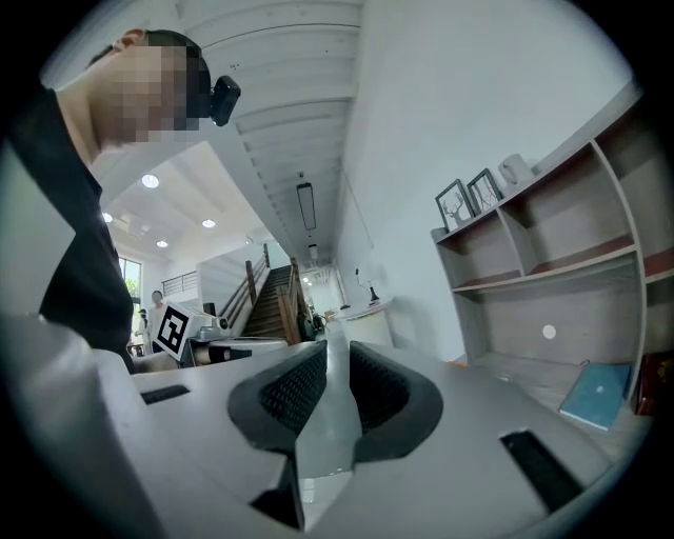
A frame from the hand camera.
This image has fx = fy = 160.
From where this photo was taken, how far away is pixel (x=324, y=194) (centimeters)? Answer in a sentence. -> It's 250 centimetres away.
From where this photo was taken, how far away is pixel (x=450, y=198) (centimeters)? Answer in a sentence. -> It's 58 centimetres away.
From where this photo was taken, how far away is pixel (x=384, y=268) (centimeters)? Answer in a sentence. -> It's 154 centimetres away.
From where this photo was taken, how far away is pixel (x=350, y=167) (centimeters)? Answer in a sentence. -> It's 169 centimetres away.
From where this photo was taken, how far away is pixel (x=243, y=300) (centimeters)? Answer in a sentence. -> It's 353 centimetres away.
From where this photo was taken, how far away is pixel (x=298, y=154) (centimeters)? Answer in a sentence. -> It's 164 centimetres away.
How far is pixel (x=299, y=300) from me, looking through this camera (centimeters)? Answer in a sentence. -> It's 413 centimetres away.
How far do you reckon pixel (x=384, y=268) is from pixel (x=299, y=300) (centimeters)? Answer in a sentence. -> They're about 311 centimetres apart.
